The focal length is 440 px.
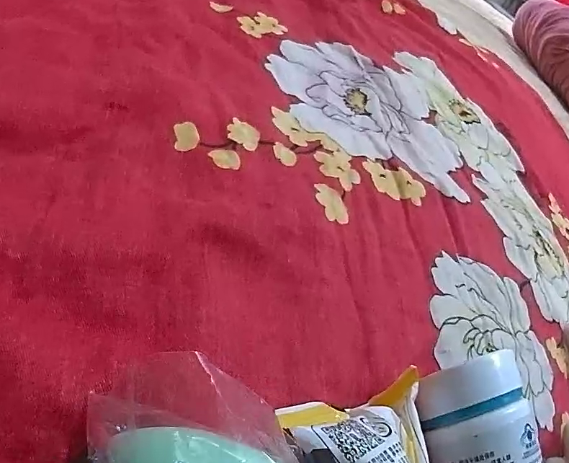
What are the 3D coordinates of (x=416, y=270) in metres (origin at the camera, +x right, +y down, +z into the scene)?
(0.067, 0.017, 0.220)

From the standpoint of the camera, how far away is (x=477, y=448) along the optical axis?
13.9 centimetres

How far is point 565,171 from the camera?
52.2cm

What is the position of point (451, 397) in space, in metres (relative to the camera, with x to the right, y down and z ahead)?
(0.065, 0.058, 0.151)

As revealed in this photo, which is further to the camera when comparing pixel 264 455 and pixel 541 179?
pixel 541 179

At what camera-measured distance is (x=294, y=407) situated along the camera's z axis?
135mm

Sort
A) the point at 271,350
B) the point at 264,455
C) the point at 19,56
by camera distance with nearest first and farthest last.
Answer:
the point at 264,455
the point at 271,350
the point at 19,56

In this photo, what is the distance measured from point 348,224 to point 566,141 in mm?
612

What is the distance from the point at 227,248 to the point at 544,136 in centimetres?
57.2

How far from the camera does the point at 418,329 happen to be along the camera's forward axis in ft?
0.643

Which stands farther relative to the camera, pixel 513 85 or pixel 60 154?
pixel 513 85

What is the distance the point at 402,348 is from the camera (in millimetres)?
184

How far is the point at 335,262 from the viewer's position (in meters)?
0.194

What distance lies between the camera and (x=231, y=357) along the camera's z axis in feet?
0.462

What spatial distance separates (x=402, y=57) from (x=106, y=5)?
27.5 centimetres

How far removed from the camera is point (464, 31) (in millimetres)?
760

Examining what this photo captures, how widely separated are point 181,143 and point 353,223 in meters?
0.089

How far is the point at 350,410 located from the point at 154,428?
76mm

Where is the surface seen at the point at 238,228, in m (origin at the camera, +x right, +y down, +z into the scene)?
(-0.018, -0.001, 0.177)

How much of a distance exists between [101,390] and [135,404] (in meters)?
0.017

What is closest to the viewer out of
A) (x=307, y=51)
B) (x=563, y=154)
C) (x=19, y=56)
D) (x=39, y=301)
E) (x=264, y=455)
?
(x=264, y=455)

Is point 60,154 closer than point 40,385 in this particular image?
No

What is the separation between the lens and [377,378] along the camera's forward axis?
0.167 metres
